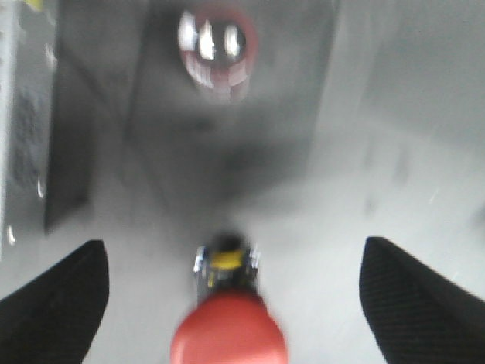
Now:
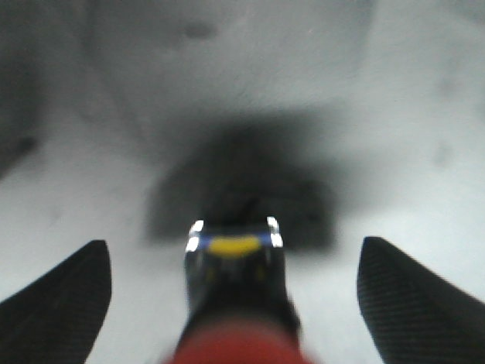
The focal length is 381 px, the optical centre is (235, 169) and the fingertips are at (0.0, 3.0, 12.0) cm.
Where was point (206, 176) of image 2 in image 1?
[207, 219]
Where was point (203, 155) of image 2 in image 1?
[205, 205]
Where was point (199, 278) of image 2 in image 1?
[204, 285]
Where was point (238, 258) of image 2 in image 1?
[228, 271]
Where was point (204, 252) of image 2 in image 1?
[207, 266]
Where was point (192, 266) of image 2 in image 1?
[199, 277]
